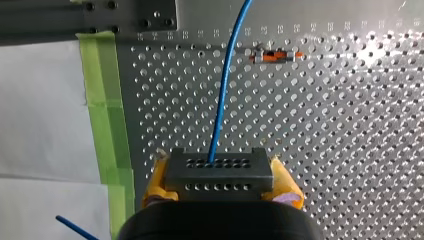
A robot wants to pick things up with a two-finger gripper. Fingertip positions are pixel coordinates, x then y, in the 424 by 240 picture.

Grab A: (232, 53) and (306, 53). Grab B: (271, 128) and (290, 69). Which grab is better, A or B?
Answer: A

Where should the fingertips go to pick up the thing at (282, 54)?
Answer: [[267, 74], [269, 36]]

